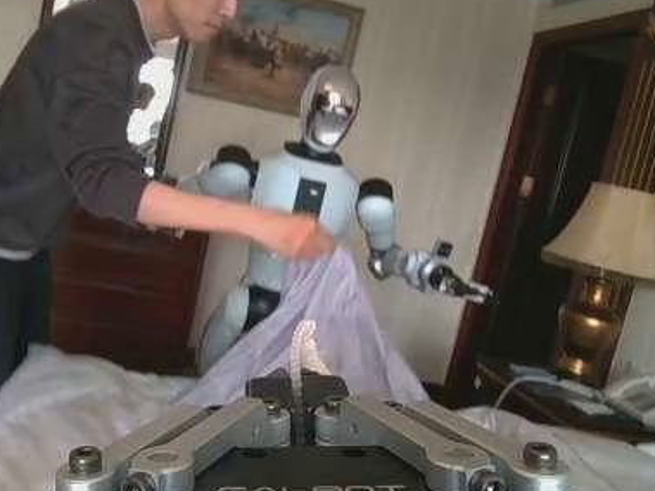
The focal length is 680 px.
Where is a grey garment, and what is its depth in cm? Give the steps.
Pixel: (21, 166)
Endpoints: (0, 249), (146, 37)
Apparent size = sqrt((146 - 0)**2 + (249 - 37)**2) = 257 px
True size ~ 52.6 cm
Depth = focal length * true size / apparent size = 680 * 52.6 / 257 = 139.2 cm
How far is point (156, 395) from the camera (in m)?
1.505
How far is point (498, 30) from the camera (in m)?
3.659
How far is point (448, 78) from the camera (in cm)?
365.5
